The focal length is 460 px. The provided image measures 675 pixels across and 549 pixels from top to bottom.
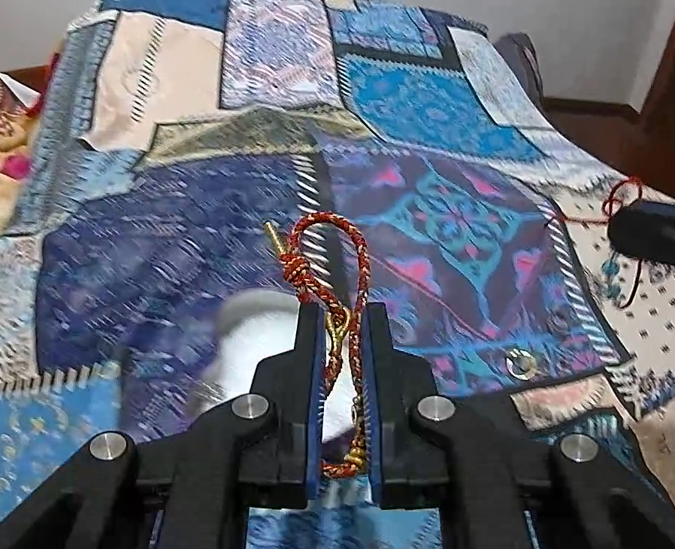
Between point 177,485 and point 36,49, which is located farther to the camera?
point 36,49

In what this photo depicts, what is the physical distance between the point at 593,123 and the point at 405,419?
224.4 centimetres

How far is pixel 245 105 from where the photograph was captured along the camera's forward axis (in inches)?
21.15

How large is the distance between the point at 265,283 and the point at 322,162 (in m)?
0.122

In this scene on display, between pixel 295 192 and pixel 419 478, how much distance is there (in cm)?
27.8

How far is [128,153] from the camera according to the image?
40.5cm

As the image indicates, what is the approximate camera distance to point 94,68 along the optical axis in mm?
480

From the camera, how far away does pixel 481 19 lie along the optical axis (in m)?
1.452

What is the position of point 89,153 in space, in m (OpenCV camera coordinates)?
(-0.237, -0.107, 0.383)

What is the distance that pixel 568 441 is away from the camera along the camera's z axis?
6.7cm

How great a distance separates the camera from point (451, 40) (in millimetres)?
724

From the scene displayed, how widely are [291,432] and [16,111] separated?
37.02 inches

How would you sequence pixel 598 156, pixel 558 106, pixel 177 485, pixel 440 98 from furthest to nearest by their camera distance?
pixel 558 106 → pixel 598 156 → pixel 440 98 → pixel 177 485

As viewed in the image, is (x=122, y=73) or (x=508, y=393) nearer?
(x=508, y=393)

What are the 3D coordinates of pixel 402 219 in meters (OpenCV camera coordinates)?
(0.046, -0.038, 0.326)

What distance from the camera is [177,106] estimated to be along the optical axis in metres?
0.519

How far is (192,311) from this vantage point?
0.263 metres

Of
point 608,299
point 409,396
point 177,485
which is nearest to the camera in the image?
point 177,485

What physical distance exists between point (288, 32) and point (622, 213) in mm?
643

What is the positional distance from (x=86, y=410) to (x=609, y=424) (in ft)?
1.022

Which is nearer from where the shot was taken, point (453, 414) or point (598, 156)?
point (453, 414)

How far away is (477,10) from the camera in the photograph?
4.672 feet

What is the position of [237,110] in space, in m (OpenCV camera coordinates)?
(-0.121, -0.193, 0.521)
